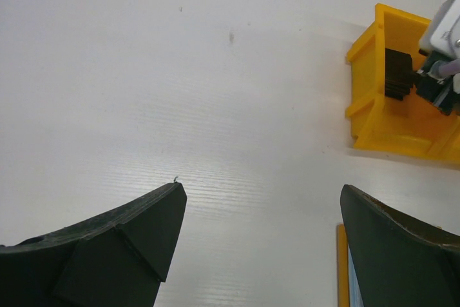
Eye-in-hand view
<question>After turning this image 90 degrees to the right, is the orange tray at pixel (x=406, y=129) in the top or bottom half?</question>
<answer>Bottom</answer>
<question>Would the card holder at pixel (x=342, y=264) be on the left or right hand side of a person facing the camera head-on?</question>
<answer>Left</answer>
